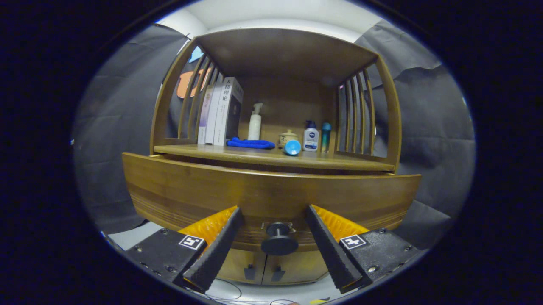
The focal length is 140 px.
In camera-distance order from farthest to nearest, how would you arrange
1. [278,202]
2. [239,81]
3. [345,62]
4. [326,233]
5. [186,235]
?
[239,81], [345,62], [278,202], [326,233], [186,235]

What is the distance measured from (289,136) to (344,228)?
1.370 feet

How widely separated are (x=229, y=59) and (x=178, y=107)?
0.69 meters

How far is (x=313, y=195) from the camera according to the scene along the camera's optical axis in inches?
5.85

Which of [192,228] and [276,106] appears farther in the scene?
[276,106]

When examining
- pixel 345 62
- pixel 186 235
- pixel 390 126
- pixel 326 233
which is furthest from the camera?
pixel 345 62

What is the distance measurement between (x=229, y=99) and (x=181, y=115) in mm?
166

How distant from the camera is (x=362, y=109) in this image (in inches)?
13.81

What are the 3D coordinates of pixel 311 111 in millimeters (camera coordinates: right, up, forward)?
(154, 207, 544)

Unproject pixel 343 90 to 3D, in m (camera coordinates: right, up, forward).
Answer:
(0.298, 0.320, 0.482)

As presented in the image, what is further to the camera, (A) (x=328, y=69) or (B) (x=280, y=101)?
(B) (x=280, y=101)

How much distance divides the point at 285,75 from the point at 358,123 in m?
0.37

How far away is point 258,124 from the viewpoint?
1.648 feet

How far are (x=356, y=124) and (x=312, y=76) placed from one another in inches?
11.43

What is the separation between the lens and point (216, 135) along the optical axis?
39.4 cm

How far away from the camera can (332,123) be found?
550 millimetres

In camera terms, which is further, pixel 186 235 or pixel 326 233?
pixel 326 233

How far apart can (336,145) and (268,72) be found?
0.46 m

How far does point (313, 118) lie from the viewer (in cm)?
54.7

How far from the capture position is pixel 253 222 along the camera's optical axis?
0.15 metres

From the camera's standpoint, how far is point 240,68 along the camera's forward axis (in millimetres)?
434

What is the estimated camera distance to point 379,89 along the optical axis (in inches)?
25.83

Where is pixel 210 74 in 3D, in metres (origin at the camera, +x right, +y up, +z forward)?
(-0.239, 0.337, 0.375)
